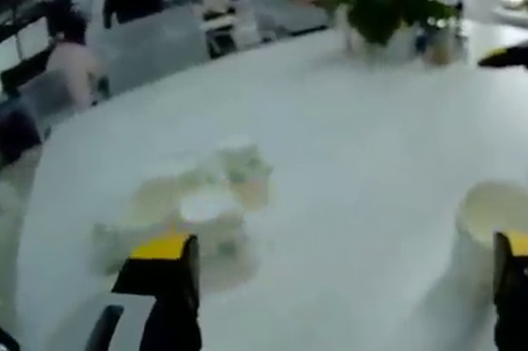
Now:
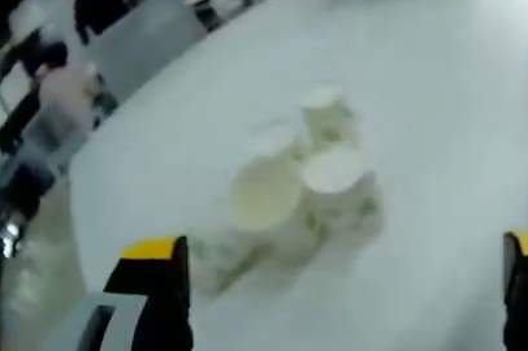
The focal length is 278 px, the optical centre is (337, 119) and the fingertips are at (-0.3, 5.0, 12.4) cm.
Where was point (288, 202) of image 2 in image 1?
[155, 217]
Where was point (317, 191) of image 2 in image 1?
[181, 215]
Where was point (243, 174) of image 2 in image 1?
[144, 186]
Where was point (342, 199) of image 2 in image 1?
[196, 229]
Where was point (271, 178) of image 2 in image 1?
[160, 195]
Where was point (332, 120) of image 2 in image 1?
[239, 164]
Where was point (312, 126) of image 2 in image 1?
[226, 165]
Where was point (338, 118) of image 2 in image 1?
[245, 164]
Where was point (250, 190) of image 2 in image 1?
[142, 198]
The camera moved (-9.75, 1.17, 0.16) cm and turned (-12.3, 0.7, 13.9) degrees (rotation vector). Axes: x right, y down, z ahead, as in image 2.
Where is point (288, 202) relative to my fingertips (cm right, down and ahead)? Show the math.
Same point in image 1: (155, 217)
Lens distortion: too large to triangulate
Depth by eye ≈ 20.4 cm
Right of the camera ≈ -3.8 cm
Down from the camera ≈ 6.3 cm
Offset = (right, down, depth) - fingertips = (-3.8, 6.3, 20.4) - (-0.3, 5.0, 12.4) = (-3.5, 1.3, 8.0) cm
Between the fingers? no
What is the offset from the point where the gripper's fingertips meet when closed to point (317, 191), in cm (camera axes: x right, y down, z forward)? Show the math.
Same point in image 1: (181, 215)
Lens distortion: too large to triangulate
Depth by eye ≈ 20.2 cm
Right of the camera ≈ -1.4 cm
Down from the camera ≈ 5.4 cm
Offset = (right, down, depth) - fingertips = (-1.4, 5.4, 20.2) - (-0.3, 5.0, 12.4) = (-1.1, 0.4, 7.8) cm
Between the fingers? no
